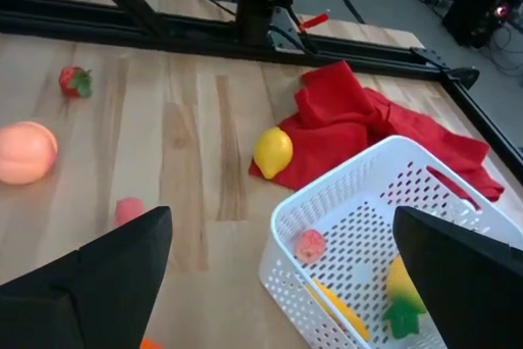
Q1. Find the distance between the yellow lemon at 273,149 and the camera.
A1. Approx. 349 mm

Q2. How far is it from the red cloth at 348,117 over to the yellow lemon at 273,149?
A2. Approx. 123 mm

Q3. gripper aperture needed for the yellow lemon at 273,149?
A3. Approx. 44 mm

Q4. what is distance of the red cloth at 348,117 to the camera
A4. Approx. 414 mm

